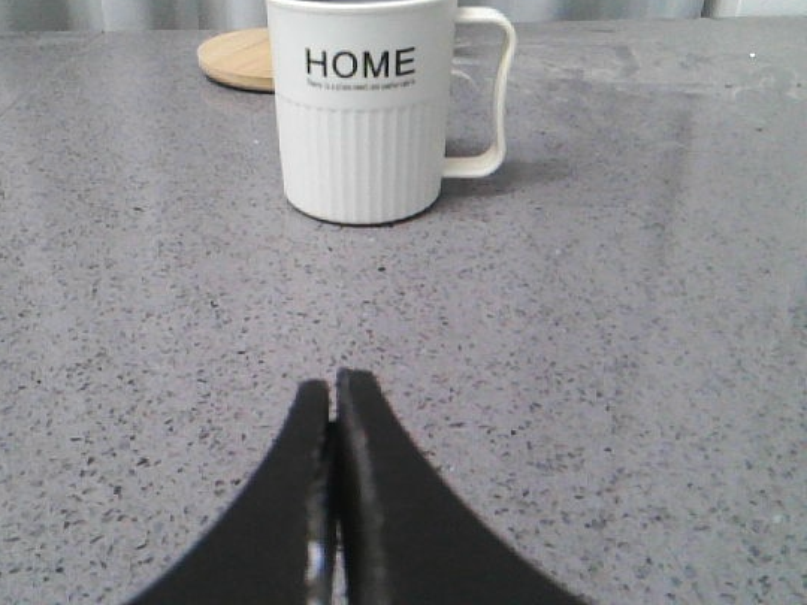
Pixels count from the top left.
<question>What lateral correction lines the TCP up with the cup @ (360,38), in inches? Answer in JSON. Count left as positive.</question>
<answer>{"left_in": -0.4}</answer>
<question>Forward gap along the tool axis between gripper tips and the cup @ (360,38), in inches? Answer in JSON.</question>
<answer>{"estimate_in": 7.9}</answer>
